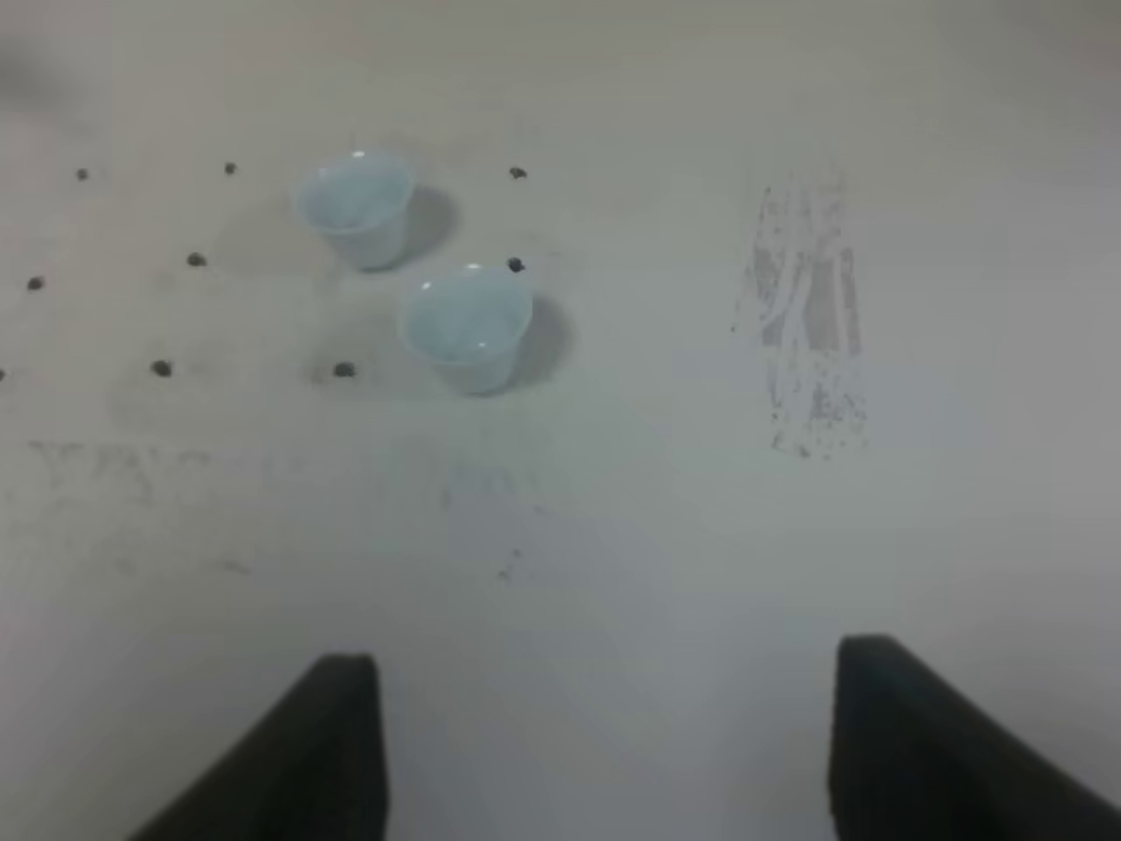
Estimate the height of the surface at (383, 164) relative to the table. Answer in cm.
about 4.0 cm
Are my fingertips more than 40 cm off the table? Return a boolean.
false
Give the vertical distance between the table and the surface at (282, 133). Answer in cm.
about 0.0 cm
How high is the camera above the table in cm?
about 36.8 cm
